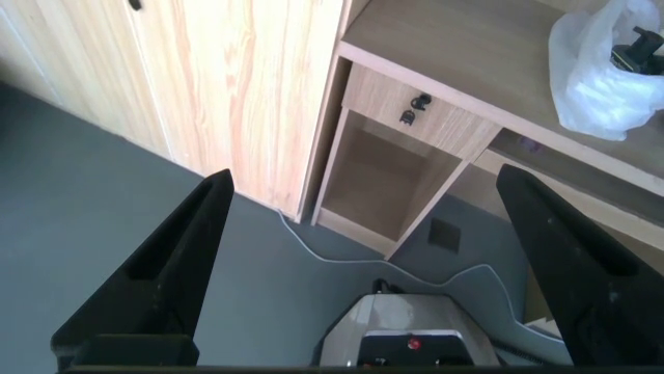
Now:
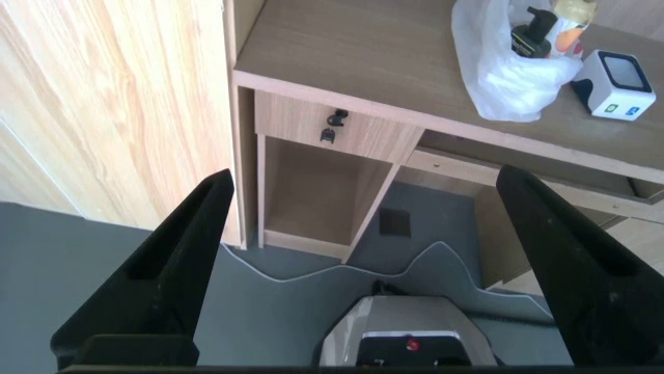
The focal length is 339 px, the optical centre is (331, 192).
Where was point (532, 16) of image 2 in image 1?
[638, 35]
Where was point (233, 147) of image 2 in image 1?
[319, 114]
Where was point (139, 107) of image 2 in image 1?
[251, 63]
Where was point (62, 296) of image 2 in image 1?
[139, 220]
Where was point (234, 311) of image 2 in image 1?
[277, 273]
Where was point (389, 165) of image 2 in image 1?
[457, 161]
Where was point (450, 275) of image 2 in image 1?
[491, 300]
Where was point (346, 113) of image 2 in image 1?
[429, 99]
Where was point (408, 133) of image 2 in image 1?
[484, 129]
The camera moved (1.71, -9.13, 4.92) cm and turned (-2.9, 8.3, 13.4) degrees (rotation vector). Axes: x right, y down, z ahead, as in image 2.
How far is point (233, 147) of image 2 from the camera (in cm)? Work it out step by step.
Same point in image 1: (319, 114)
Lens distortion: small
With the camera's turn undone = (319, 114) rotated by (2.9, -8.3, -13.4) degrees = (249, 105)
Disparity in y = 105 − 147 = -42 px
Pixels from centre = 105 − 192 = -87 px
Depth = (focal length × move down − pixels from centre × move ahead) / disparity = (339 × (-9.13) − (-87) × 4.92) / (-42) = (-3095.07 − (-428.04)) / (-42) = -2667.03 / (-42) = 63.5 cm
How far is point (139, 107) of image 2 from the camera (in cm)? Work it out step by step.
Same point in image 1: (251, 63)
Lens distortion: small
With the camera's turn undone = (251, 63) rotated by (2.9, -8.3, -13.4) degrees = (163, 65)
Disparity in y = 65 − 107 = -42 px
Pixels from centre = 65 − 192 = -127 px
Depth = (focal length × move down − pixels from centre × move ahead) / disparity = (339 × (-9.13) − (-127) × 4.92) / (-42) = (-3095.07 − (-624.84)) / (-42) = -2470.23 / (-42) = 58.8 cm
